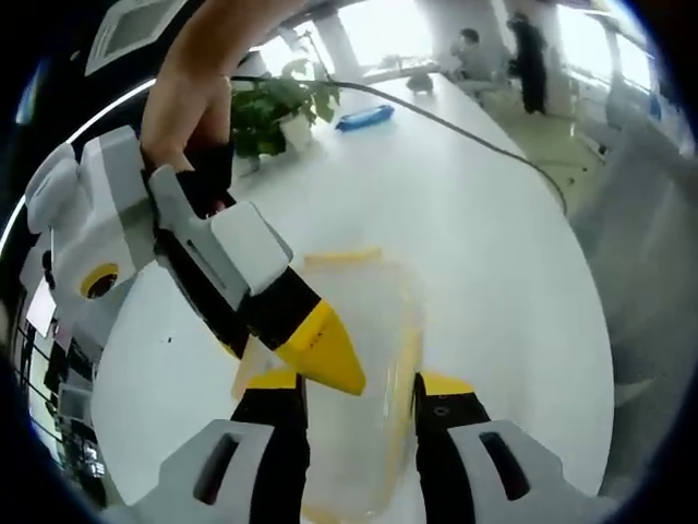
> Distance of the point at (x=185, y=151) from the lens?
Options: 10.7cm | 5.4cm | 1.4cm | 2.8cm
10.7cm
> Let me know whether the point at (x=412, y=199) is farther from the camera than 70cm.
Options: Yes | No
No
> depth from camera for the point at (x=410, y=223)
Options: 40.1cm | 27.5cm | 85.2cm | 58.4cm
27.5cm
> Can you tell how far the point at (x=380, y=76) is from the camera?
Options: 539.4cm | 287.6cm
287.6cm
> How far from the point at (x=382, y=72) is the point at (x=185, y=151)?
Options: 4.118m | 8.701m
4.118m
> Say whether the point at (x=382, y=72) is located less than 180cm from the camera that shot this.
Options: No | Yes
No
